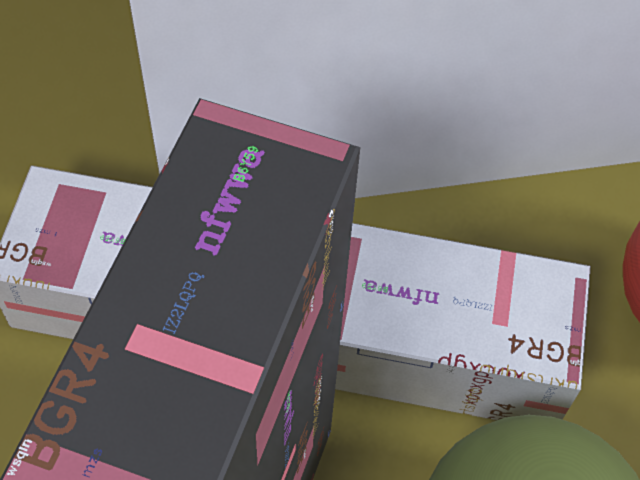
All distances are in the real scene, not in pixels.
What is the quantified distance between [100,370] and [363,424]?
0.189 m

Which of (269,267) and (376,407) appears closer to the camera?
(269,267)

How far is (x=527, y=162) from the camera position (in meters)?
0.426

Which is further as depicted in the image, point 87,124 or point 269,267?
point 87,124

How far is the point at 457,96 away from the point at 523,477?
0.462 feet

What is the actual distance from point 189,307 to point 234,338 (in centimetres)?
1.1

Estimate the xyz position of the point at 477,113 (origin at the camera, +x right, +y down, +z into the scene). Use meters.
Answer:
(0.056, -0.045, 0.392)

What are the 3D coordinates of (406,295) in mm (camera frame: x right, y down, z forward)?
(29, 18, 362)

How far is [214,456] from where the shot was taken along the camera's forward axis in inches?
7.70

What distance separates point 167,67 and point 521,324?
14.1 centimetres

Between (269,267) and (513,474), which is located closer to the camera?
(269,267)

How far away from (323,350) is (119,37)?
0.763 feet

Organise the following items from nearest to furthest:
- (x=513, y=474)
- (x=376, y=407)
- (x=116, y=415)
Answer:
(x=116, y=415) → (x=513, y=474) → (x=376, y=407)

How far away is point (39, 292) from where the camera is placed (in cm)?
36.3

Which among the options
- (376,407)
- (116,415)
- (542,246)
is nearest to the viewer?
(116,415)

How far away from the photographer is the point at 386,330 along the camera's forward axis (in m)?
0.355

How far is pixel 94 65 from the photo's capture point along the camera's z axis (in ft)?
1.498

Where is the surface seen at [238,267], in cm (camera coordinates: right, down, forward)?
(-1.6, 0.5, 21.5)

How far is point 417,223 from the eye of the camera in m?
0.422

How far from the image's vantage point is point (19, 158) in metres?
0.432

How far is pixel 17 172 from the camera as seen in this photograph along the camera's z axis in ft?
1.405

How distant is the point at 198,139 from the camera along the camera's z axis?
23.1 cm
